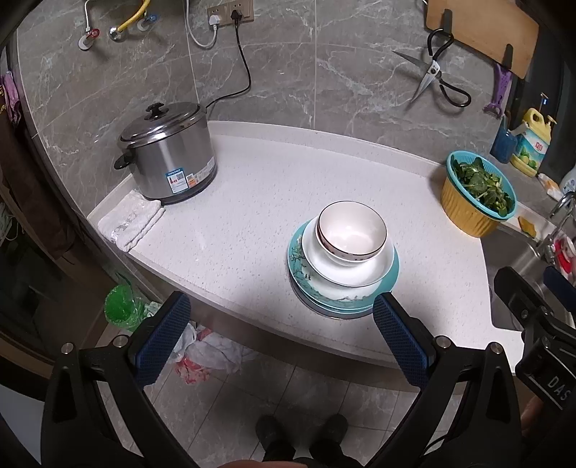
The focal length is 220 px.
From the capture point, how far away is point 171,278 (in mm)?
387

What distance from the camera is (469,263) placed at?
0.408m

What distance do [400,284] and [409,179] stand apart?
41.6cm

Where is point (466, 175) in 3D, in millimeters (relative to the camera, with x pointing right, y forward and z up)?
(511, 448, 159)

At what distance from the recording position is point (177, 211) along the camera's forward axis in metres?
0.514

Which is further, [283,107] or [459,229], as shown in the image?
[283,107]

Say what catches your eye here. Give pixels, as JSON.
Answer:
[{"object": "steel rice cooker", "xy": [167, 151]}, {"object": "white plate", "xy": [346, 268]}]

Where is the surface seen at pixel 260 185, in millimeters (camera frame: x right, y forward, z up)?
(-60, 582, 126)

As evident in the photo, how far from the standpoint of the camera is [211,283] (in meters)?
0.386

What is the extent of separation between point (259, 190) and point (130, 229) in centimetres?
34.7

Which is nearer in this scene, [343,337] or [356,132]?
[343,337]

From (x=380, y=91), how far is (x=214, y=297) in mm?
711

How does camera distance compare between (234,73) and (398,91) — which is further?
(234,73)

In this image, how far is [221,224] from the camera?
48.3 cm

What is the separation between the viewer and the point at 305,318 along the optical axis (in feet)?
1.133

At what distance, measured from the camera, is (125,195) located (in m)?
0.537

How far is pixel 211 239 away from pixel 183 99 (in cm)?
59.8

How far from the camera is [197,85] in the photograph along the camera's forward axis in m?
0.698
